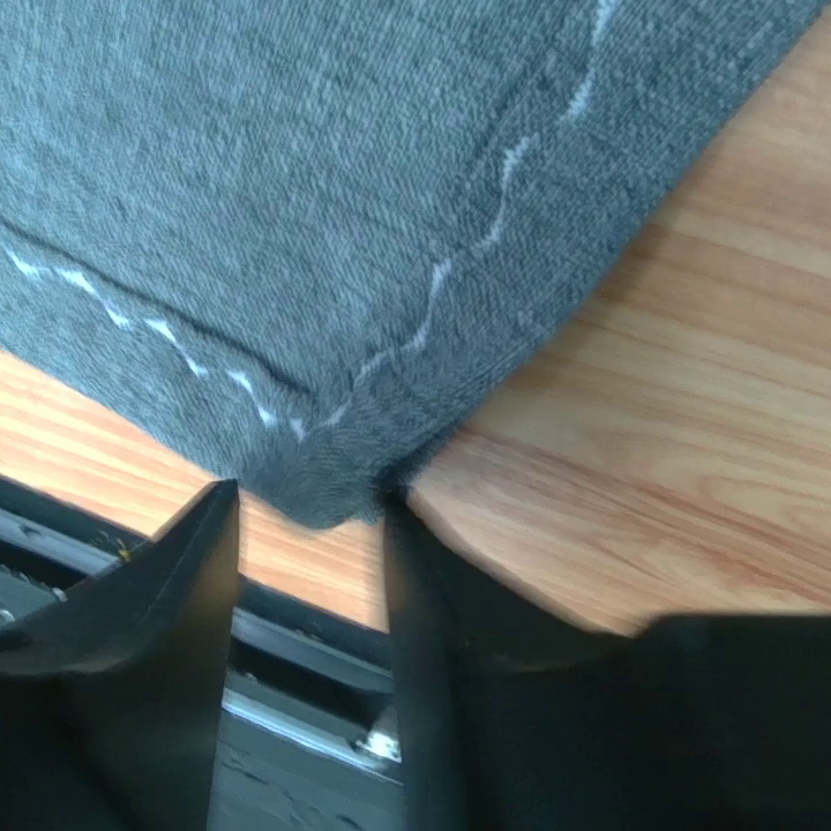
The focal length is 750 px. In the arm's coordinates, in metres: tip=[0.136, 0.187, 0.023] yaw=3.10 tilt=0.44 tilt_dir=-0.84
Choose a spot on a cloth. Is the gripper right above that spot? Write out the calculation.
Cloth: pixel (274, 209)
Where the gripper would land: (319, 471)
Gap right in the image ≈ -0.008 m
Gap up in the image ≈ 0.055 m
Image right, in the arm's axes = (cos(yaw), sin(yaw)) = (cos(3.10), sin(3.10)) = (-0.999, 0.042)
Image up, in the arm's axes = (-sin(yaw), cos(yaw)) = (-0.042, -0.999)
Move = gap right × image right + gap up × image up = -0.008 × (-0.999, 0.042) + 0.055 × (-0.042, -0.999) = (0.006, -0.055) m
New position = tip + move = (0.136, 0.187) + (0.006, -0.055) = (0.142, 0.132) m
Distance to move = √(0.006² + (-0.055)²) = 0.055 m
Lined up (within 0.02 m)? 0.055 ≥ 0.02, so no
